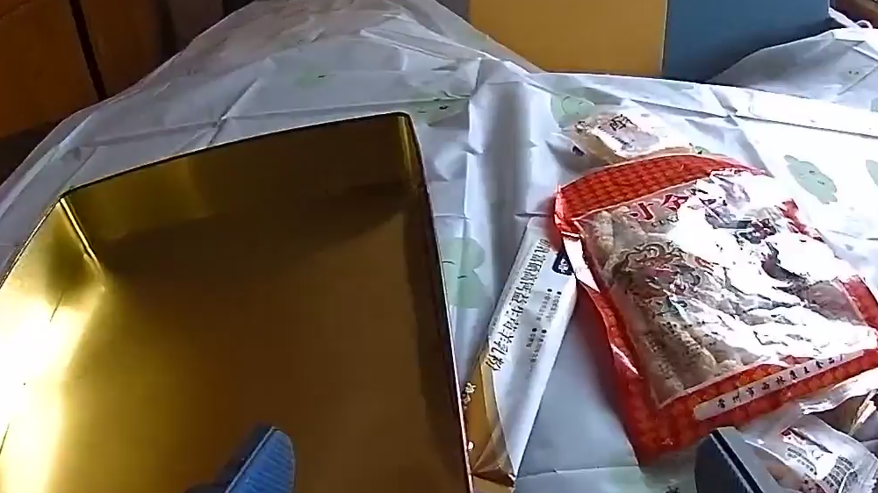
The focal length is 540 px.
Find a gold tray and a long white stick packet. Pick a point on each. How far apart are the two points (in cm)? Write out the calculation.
Gold tray: at (191, 300), depth ≈ 28.6 cm
Long white stick packet: at (514, 363), depth ≈ 24.4 cm
Gap across the image ≈ 19.1 cm
Depth gap = 28.6 - 24.4 = 4.2 cm
Distance = √(gap across the image² + depth gap²) = √(19.1² + 4.2²) = 19.6 cm
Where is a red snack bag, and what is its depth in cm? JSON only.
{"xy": [728, 312], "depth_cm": 23.6}
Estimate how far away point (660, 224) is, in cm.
28.4
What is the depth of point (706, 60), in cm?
94.5
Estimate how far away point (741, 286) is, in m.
0.246
